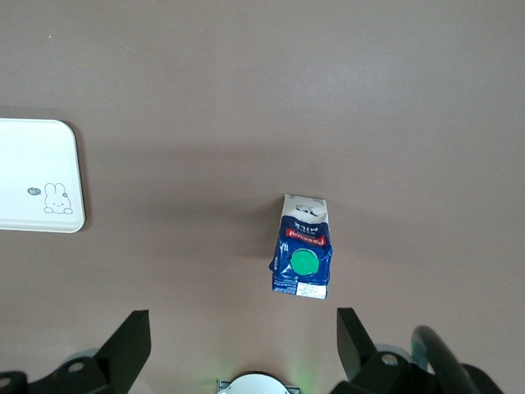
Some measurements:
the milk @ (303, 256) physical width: 7.2 cm
